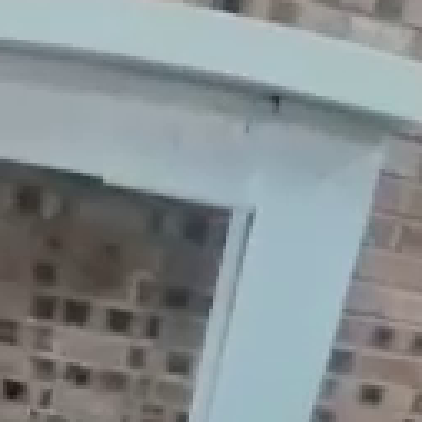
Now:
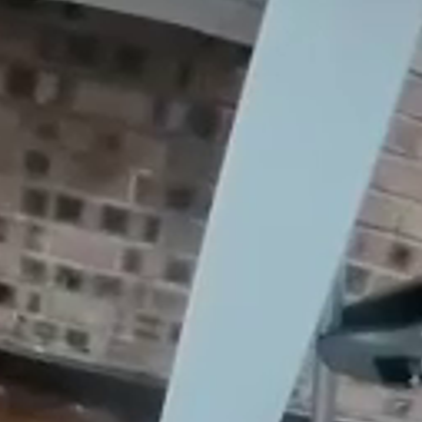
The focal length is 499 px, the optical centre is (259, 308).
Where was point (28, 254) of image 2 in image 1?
[38, 354]
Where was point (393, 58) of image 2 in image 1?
[338, 266]
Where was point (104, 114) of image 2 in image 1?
[105, 226]
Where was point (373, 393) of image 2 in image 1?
out of view
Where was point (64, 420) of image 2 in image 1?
out of view
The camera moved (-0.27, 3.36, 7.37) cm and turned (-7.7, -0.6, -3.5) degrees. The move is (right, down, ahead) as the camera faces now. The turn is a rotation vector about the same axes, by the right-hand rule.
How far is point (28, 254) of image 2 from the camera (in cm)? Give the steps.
Match in image 1: (38, 354)
Lens distortion: too large to triangulate
Estimated depth ≈ 80.3 cm
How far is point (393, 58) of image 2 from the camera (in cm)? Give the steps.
Match in image 1: (338, 266)
Lens distortion: too large to triangulate
Estimated depth ≈ 14.9 cm
